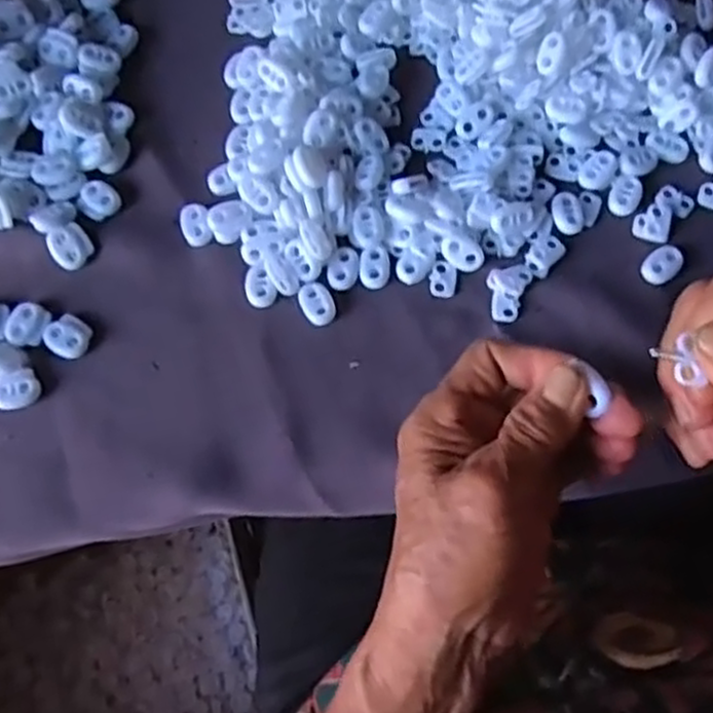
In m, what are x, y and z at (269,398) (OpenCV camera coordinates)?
(-0.041, 0.020, 0.369)

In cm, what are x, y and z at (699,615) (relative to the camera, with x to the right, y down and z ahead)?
(14.5, 11.0, 31.9)

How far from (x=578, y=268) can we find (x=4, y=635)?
2.449 feet

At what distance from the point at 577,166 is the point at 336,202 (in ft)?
0.413

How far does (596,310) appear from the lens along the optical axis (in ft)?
1.215

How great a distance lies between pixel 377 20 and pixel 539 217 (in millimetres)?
142

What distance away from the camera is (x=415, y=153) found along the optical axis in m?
0.403

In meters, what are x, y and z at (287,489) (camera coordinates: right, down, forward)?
(-0.032, 0.061, 0.356)

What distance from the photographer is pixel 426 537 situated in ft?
0.844

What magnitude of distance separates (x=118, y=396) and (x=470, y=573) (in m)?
0.200

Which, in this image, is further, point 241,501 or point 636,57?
point 636,57

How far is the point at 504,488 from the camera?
25.2 centimetres

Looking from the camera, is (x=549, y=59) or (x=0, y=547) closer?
(x=0, y=547)

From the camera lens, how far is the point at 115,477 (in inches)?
14.07

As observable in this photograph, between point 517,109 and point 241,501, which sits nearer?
point 241,501

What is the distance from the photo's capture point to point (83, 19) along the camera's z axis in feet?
1.428

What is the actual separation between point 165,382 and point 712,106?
314mm

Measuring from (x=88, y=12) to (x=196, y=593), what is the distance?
0.593 metres

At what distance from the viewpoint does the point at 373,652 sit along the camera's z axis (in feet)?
0.862

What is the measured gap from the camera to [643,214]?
1.258 ft

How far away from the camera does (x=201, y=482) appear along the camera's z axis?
355 mm
